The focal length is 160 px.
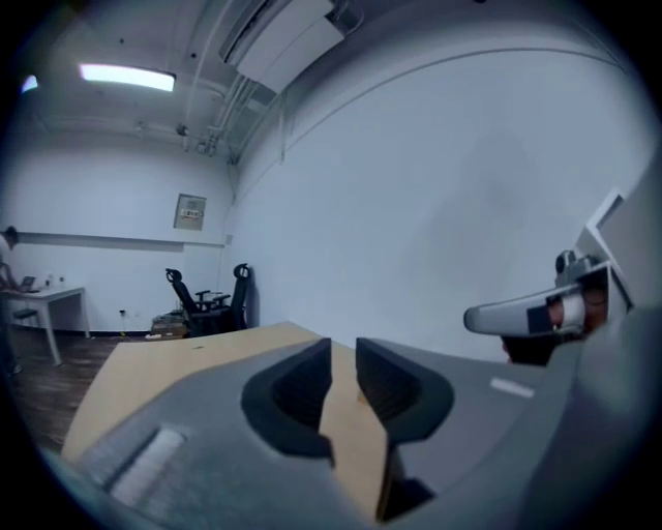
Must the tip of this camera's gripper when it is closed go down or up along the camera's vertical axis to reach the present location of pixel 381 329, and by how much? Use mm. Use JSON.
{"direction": "down", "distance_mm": 208}

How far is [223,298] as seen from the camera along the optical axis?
5.545 feet

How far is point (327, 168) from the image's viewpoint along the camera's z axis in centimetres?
80.3

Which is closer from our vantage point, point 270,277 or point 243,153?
point 270,277

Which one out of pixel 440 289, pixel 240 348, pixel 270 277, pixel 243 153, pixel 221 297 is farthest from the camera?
pixel 243 153

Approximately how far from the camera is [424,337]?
465mm

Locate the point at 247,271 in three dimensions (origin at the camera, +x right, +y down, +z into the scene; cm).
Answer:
(-92.1, 8.7, 150.8)

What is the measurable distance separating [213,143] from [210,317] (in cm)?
248.0

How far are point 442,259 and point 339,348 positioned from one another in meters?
0.55

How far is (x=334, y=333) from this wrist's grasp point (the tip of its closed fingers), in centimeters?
68.8

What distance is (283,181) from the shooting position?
112.3cm

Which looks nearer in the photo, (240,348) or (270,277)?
(240,348)

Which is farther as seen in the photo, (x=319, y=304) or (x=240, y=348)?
(x=319, y=304)

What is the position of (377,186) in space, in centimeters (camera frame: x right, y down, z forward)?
(17.3, -32.1, 60.3)

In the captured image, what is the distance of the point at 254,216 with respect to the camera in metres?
1.49

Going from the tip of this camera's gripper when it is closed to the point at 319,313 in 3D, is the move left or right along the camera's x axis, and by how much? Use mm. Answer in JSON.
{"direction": "left", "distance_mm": 96}

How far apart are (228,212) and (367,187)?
253.3 centimetres

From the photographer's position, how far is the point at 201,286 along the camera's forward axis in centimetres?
196.3

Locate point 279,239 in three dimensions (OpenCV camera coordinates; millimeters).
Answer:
(-414, -177, 1112)

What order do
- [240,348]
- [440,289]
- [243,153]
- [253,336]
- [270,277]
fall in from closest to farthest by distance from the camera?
[440,289] < [240,348] < [253,336] < [270,277] < [243,153]

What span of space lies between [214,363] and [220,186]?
8.977 ft

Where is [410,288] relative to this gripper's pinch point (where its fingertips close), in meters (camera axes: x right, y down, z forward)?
(0.252, 0.034, 0.402)

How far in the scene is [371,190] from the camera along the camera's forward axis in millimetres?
619

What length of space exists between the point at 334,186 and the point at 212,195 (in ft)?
7.99

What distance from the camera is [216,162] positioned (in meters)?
1.96

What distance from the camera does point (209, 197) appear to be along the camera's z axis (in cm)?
197.7

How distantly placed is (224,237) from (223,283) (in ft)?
2.42
